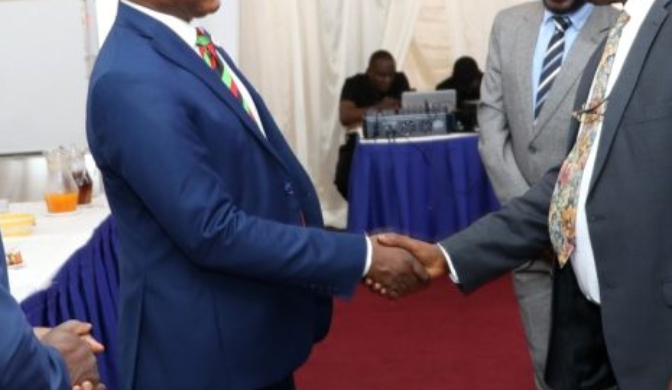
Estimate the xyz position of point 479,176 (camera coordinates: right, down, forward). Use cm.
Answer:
(92, -12, 797)

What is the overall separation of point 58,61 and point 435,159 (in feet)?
11.4

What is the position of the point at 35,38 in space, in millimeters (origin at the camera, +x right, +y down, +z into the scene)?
(-2433, -1267, 9618)

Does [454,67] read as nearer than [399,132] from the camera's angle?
No

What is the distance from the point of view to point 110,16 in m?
10.5

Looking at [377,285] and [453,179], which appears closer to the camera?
[377,285]

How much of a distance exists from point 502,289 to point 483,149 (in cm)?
362

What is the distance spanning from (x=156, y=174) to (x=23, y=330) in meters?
0.75

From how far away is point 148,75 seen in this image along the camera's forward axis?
7.68 feet

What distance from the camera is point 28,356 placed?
158 cm

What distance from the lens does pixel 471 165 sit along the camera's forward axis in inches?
313

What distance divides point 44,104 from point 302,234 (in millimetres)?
7539

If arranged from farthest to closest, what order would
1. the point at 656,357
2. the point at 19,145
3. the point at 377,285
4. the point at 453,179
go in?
1. the point at 19,145
2. the point at 453,179
3. the point at 377,285
4. the point at 656,357

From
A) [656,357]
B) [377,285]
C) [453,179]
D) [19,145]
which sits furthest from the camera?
[19,145]

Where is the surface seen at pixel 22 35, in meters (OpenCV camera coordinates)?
(-2.54, -1.29, 9.62)

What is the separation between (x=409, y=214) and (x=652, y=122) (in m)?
5.67

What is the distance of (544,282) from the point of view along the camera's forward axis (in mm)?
3898

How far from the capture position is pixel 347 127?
9.96 metres

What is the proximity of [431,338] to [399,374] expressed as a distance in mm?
698

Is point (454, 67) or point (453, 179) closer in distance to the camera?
point (453, 179)

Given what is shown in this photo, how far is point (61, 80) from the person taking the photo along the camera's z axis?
31.4ft

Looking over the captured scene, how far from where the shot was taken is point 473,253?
2975mm

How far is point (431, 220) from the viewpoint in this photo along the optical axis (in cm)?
800
